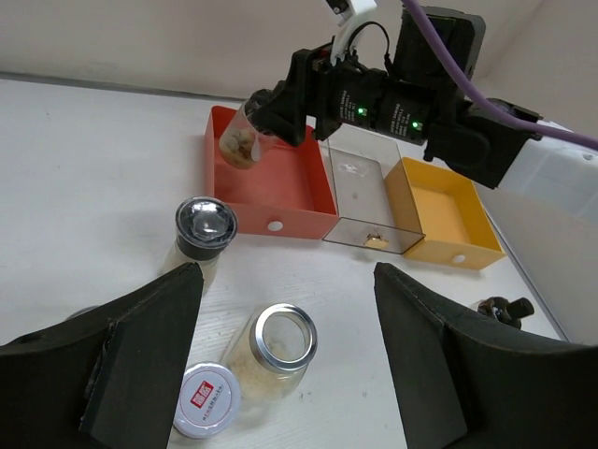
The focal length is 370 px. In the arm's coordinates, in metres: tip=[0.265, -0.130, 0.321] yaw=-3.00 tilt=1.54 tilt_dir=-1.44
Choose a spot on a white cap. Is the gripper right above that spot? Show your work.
White cap: at (208, 404)
Going straight down, the gripper lands at: (197, 390)
Error right in the image: about 0.012 m
Error up in the image: about -0.010 m
Image right, in the arm's axes = (cos(yaw), sin(yaw)) = (cos(-3.00), sin(-3.00)) = (-0.990, -0.141)
Image up, in the arm's axes = (-sin(yaw), cos(yaw)) = (0.141, -0.990)
Move = error right * image right + error up * image up = 0.012 * (-0.990, -0.141) + (-0.010) * (0.141, -0.990) = (-0.013, 0.008) m
New position = tip + move = (0.265, -0.130) + (-0.013, 0.008) = (0.252, -0.122) m
Length of the move = sqrt((-0.013)^2 + 0.008^2) = 0.015 m
Lined up (within 0.02 m)? 0.015 < 0.02, so yes
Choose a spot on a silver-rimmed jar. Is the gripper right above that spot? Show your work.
Silver-rimmed jar: at (268, 355)
Going straight down, the gripper lands at: (197, 390)
Error right in the image: about 0.059 m
Error up in the image: about 0.035 m
Image right, in the arm's axes = (cos(yaw), sin(yaw)) = (cos(-3.00), sin(-3.00)) = (-0.990, -0.141)
Image up, in the arm's axes = (-sin(yaw), cos(yaw)) = (0.141, -0.990)
Move = error right * image right + error up * image up = 0.059 * (-0.990, -0.141) + 0.035 * (0.141, -0.990) = (-0.053, -0.043) m
New position = tip + move = (0.265, -0.130) + (-0.053, -0.043) = (0.212, -0.173) m
Length of the move = sqrt((-0.053)^2 + (-0.043)^2) = 0.068 m
Lined up (within 0.02 m)? 0.068 >= 0.02, so no
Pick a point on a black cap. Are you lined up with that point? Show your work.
Black cap: at (206, 222)
Going straight down, the gripper lands at: (197, 390)
Error right in the image: about -0.021 m (measured parallel to the ground, though from here the point appears right of the landing spot)
Error up in the image: about 0.146 m
Image right, in the arm's axes = (cos(yaw), sin(yaw)) = (cos(-3.00), sin(-3.00)) = (-0.990, -0.141)
Image up, in the arm's axes = (-sin(yaw), cos(yaw)) = (0.141, -0.990)
Move = error right * image right + error up * image up = -0.021 * (-0.990, -0.141) + 0.146 * (0.141, -0.990) = (0.041, -0.142) m
New position = tip + move = (0.265, -0.130) + (0.041, -0.142) = (0.306, -0.272) m
Length of the move = sqrt(0.041^2 + (-0.142)^2) = 0.148 m
Lined up (within 0.02 m)? 0.148 >= 0.02, so no
